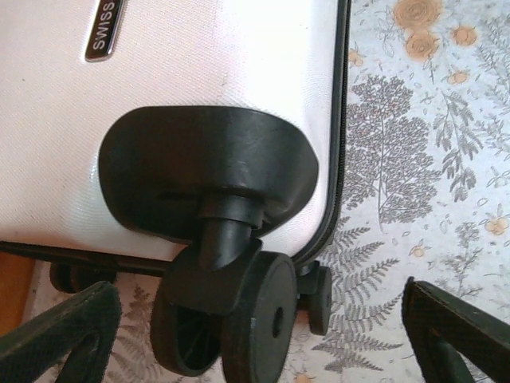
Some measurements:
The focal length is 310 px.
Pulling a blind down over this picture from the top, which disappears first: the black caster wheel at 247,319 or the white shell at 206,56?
the white shell
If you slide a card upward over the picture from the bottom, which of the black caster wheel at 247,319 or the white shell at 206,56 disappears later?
the white shell
